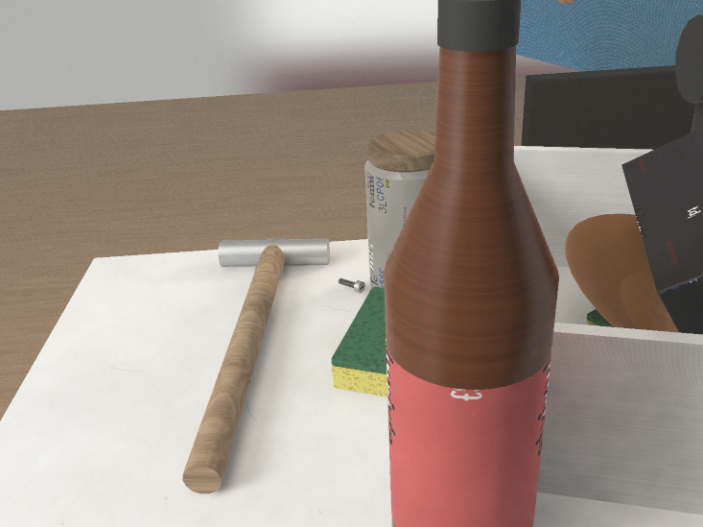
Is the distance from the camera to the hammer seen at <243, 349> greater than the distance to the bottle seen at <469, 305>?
Yes.
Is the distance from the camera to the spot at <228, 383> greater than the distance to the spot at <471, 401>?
Yes.
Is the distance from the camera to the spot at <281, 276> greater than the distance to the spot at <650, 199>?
Yes.
